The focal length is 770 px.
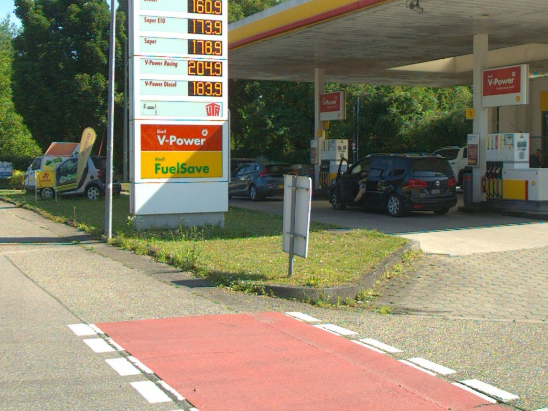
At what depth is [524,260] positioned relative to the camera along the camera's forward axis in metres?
13.0

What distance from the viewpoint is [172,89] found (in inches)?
611

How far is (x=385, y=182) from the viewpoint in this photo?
21.1m

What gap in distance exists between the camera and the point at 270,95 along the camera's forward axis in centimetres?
4883

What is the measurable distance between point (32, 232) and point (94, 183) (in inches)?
368

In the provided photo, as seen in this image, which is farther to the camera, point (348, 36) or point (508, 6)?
point (348, 36)

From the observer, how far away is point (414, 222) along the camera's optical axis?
1897 centimetres

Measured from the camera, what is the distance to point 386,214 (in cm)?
2124

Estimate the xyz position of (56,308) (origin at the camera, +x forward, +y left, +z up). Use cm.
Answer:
(821, 233, -105)

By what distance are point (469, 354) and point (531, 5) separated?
12.9 m

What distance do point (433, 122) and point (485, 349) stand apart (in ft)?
117

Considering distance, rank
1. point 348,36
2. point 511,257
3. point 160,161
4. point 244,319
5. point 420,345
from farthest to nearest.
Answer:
point 348,36
point 160,161
point 511,257
point 244,319
point 420,345

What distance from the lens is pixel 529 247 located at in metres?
14.5

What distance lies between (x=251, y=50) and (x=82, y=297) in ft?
54.4

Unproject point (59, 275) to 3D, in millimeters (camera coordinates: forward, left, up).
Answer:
(10654, 2973, -927)

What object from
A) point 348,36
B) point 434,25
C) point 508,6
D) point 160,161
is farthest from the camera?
point 348,36

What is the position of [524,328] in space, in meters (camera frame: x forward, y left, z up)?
(8.08, -2.57, -1.20)

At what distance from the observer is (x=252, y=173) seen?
28223mm

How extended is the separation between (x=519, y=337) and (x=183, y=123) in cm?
954

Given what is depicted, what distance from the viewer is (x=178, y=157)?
15.7 m

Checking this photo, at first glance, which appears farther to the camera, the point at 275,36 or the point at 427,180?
the point at 275,36

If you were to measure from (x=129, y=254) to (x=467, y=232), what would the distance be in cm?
762

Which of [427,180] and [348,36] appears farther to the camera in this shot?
[348,36]
